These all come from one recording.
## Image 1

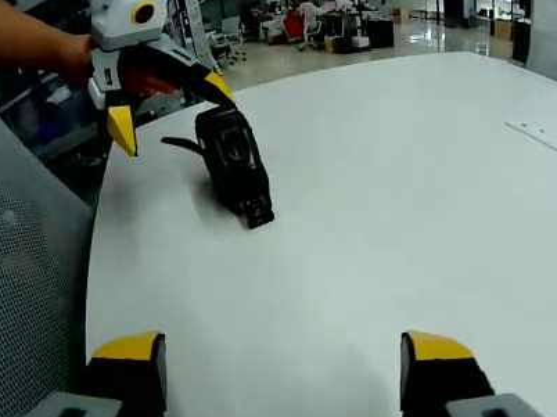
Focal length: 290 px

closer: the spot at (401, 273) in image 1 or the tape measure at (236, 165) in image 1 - the spot at (401, 273) in image 1
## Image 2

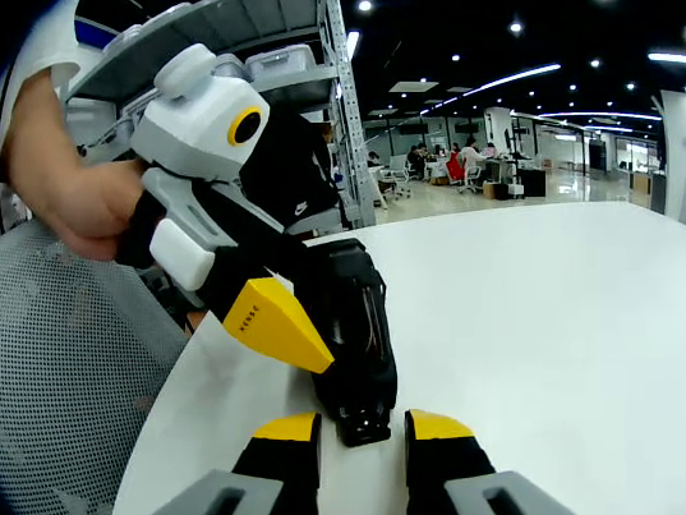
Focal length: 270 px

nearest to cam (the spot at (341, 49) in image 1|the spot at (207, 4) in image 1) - the spot at (341, 49) in image 1
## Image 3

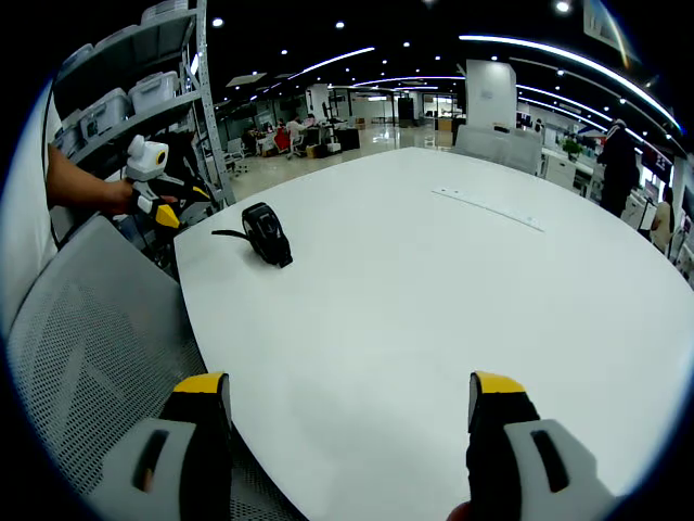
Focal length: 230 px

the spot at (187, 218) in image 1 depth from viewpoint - 0.3 m
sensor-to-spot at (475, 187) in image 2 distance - 4.0 m
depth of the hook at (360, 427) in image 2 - 0.1 m
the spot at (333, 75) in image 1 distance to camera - 0.6 m
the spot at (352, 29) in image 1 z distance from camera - 3.7 m
